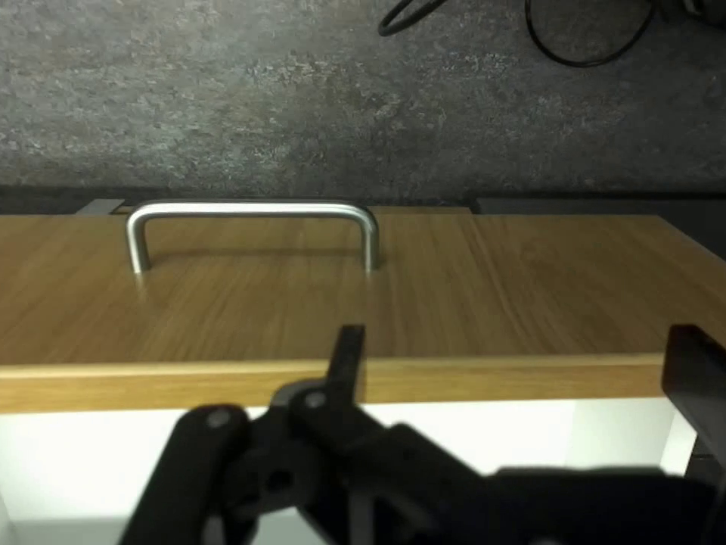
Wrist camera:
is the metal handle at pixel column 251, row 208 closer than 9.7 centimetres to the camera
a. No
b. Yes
a

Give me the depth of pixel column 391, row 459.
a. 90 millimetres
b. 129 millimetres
a

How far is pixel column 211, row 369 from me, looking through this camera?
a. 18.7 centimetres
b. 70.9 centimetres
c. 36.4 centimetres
a

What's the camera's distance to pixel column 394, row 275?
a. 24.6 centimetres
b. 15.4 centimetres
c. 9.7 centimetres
a

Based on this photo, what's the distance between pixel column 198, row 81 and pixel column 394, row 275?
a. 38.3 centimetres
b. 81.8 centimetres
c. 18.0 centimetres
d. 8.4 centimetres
b

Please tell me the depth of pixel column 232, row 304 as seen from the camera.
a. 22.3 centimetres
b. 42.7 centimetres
a

